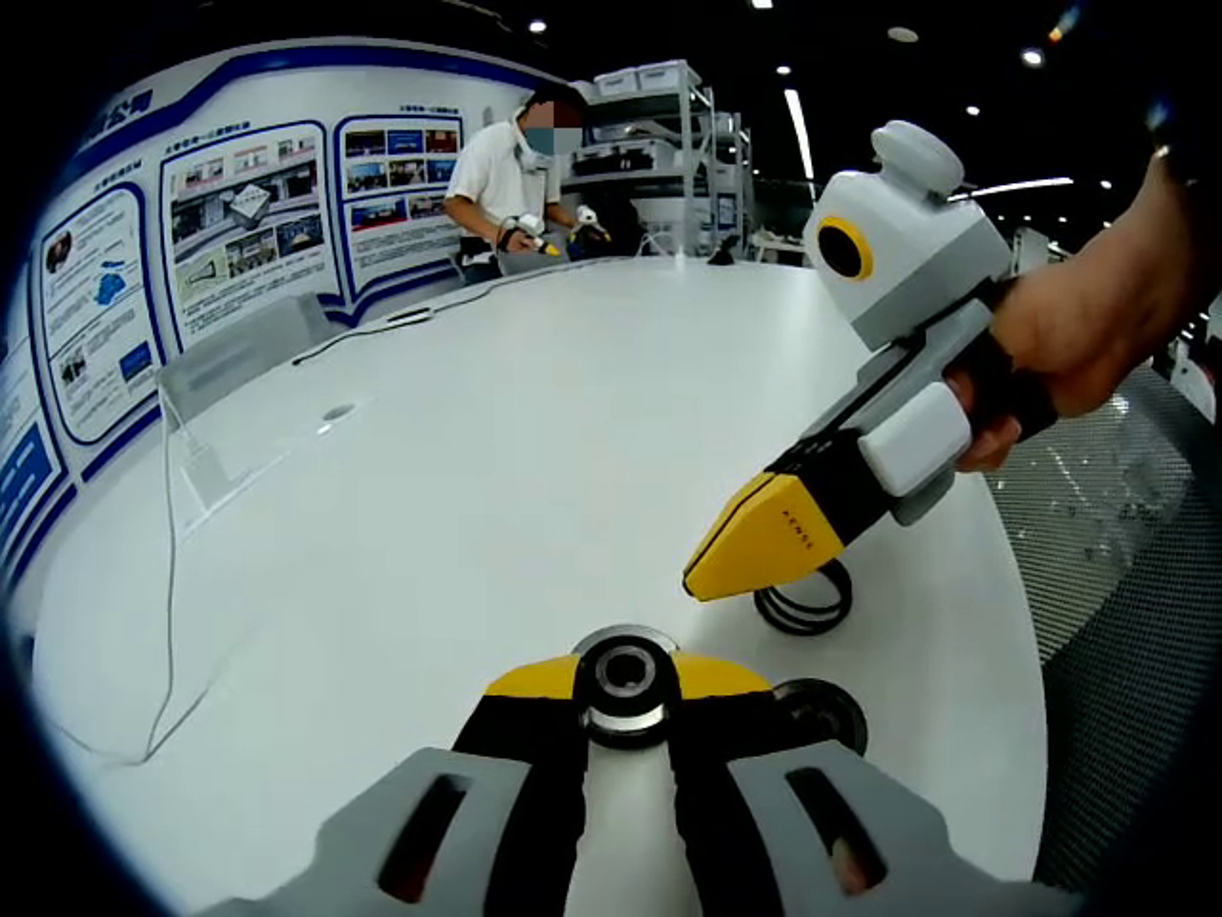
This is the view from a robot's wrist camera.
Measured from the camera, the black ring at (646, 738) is 0.108 meters away.
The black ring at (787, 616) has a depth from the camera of 0.151 meters.
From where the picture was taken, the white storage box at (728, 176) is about 2.701 meters away.
